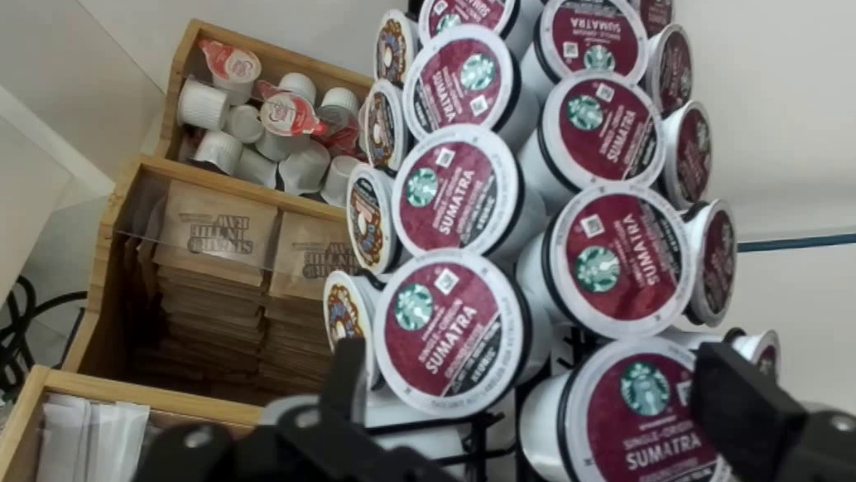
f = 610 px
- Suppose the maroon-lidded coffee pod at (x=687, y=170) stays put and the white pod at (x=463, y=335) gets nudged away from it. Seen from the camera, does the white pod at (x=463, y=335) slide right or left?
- Left
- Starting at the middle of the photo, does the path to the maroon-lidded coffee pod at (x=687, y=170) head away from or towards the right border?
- Towards
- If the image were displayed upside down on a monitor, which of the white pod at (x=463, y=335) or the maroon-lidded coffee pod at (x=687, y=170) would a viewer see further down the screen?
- The maroon-lidded coffee pod
